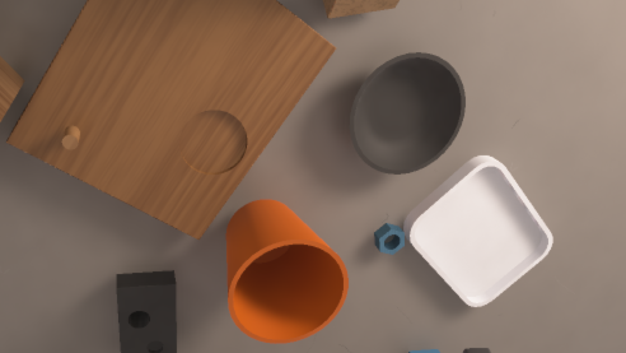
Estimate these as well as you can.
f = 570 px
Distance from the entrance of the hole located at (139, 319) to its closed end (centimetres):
1.6
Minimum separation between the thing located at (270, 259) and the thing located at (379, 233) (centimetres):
5.7
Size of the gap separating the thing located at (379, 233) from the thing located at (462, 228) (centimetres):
0.4
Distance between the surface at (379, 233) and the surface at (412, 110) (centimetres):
9.1
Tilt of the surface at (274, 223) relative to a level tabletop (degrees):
82
